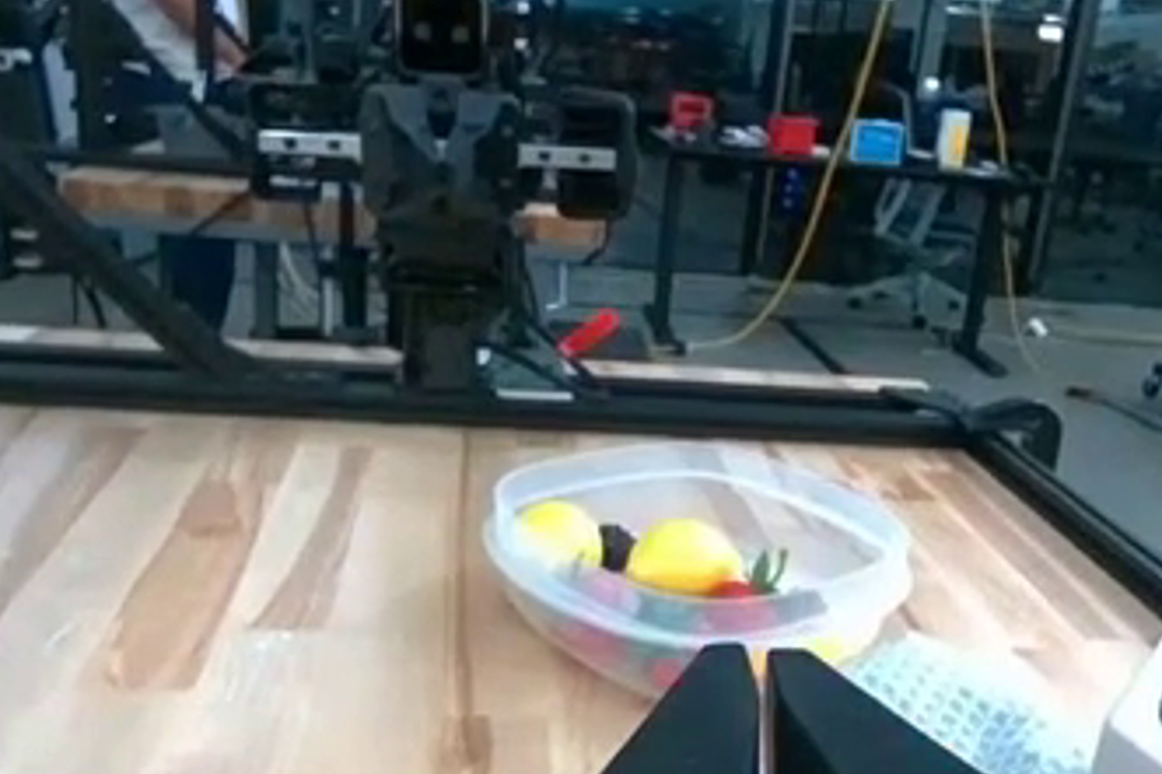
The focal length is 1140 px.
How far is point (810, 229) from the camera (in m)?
4.730
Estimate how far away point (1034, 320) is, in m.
5.125
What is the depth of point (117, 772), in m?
0.374
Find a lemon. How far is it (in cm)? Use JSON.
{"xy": [687, 558], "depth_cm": 49.6}
